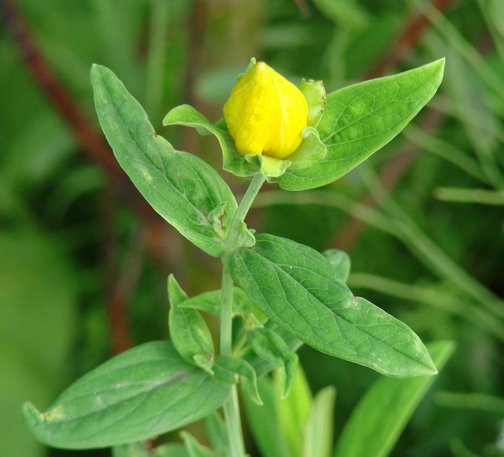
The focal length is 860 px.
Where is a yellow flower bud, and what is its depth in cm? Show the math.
Location: (265, 114)
Edges: (254, 65), (278, 158)
Size in the image = √((278 - 254)² + (158 - 65)²) = 96 px
Real size ≈ 2.0 cm
Depth = focal length × real size / size in the image = 860 × 2.0 / 96 = 17.9 cm
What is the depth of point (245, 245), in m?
0.198
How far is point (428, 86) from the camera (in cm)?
18.5
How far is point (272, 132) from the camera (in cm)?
18.2
